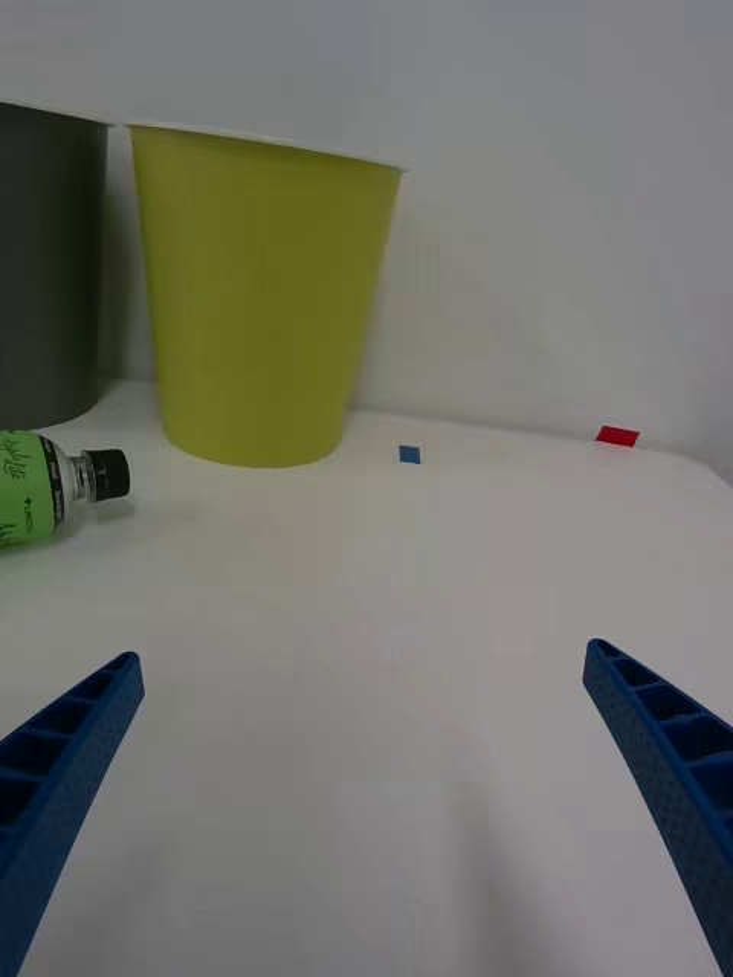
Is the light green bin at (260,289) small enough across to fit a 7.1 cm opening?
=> No.
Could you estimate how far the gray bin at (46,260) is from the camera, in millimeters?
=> 431 mm.
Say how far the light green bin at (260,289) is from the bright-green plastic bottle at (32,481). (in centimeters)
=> 19.0 cm.
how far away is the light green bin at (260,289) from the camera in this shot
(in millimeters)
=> 405 mm.
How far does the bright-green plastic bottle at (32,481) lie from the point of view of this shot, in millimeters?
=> 320 mm.
